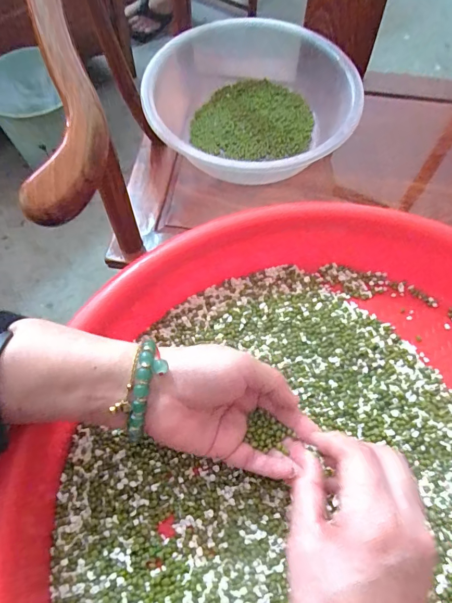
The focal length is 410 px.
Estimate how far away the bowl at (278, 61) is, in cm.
60.8
